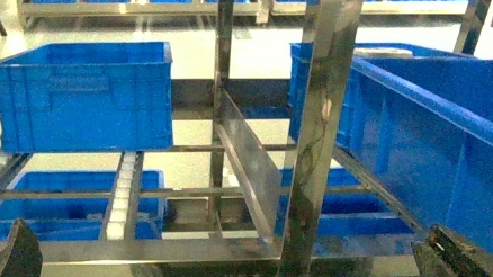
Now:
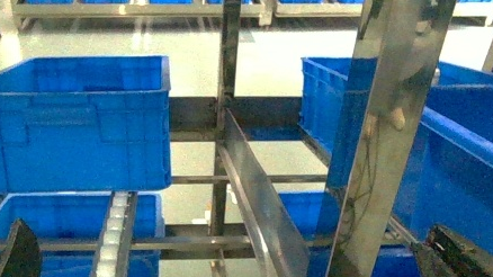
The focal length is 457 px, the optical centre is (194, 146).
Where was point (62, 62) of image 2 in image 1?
[74, 47]
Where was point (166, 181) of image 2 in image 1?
[169, 142]
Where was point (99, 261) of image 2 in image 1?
[114, 198]
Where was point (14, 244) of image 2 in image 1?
on the gripper
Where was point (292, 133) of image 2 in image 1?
[282, 111]
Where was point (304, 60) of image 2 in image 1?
[292, 44]
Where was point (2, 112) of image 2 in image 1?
[29, 81]
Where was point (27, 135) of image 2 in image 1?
[50, 101]
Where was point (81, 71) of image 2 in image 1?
[91, 55]
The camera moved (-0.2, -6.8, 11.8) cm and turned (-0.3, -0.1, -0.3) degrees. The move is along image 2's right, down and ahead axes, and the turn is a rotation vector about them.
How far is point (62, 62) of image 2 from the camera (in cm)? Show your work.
Match in image 1: (74, 47)
Lens distortion: small
Without the rotation = (74, 47) rotated by (0.3, 0.1, 0.3) degrees = (75, 44)
Shift in y = 44 - 62 = -18 px
Pixels from centre = 44 - 146 = -102 px
Depth = (focal length * move down - pixels from centre * move ahead) / shift = (457 * (-6.8) - (-102) * 11.8) / (-18) = (-3107.6 - (-1203.6)) / (-18) = -1904 / (-18) = 105.8 cm
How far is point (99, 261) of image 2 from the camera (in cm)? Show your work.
Match in image 1: (114, 198)
Lens distortion: small
Without the rotation = (114, 198) rotated by (0.3, 0.1, 0.3) degrees = (115, 195)
Shift in y = 195 - 261 = -66 px
Pixels from centre = 195 - 146 = 49 px
Depth = (focal length * move down - pixels from centre * move ahead) / shift = (457 * (-6.8) - 49 * 11.8) / (-66) = (-3107.6 - 578.2) / (-66) = -3685.8 / (-66) = 55.8 cm
